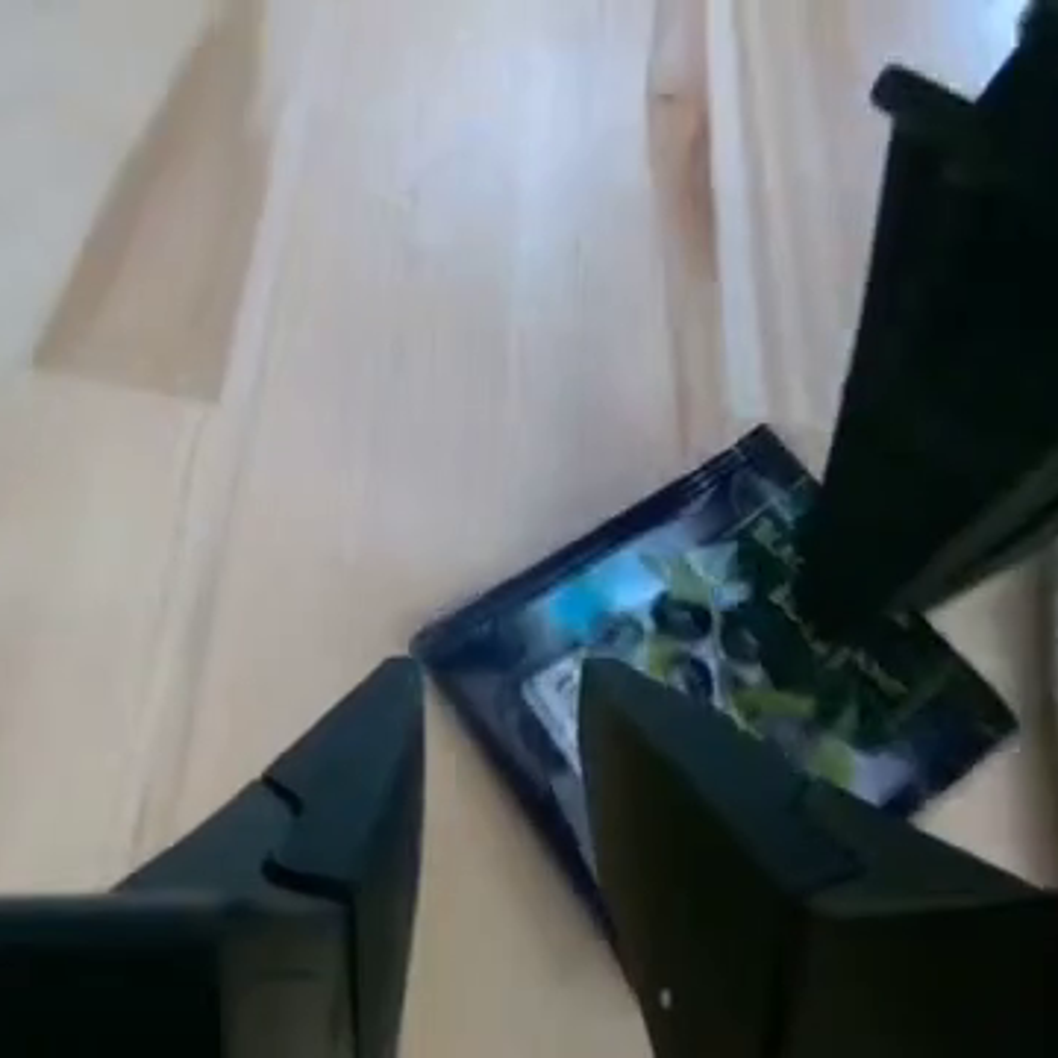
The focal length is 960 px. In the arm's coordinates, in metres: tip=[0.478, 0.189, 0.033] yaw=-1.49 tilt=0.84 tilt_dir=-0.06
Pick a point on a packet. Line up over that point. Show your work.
Packet: at (718, 648)
Spot straight below the gripper: (466, 759)
Error right in the image ≈ 0.037 m
Error up in the image ≈ 0.016 m
Image right, in the arm's axes = (cos(yaw), sin(yaw)) = (cos(-1.49), sin(-1.49)) = (0.081, -0.997)
Image up, in the arm's axes = (-sin(yaw), cos(yaw)) = (0.997, 0.081)
Move = error right × image right + error up × image up = 0.037 × (0.081, -0.997) + 0.016 × (0.997, 0.081) = (0.019, -0.036) m
Goal = tip + move = (0.478, 0.189) + (0.019, -0.036) = (0.497, 0.153) m
Distance to move = √(0.019² + (-0.036)²) = 0.041 m
Lined up to begin with (within 0.02 m)? 0.041 ≥ 0.02, so no
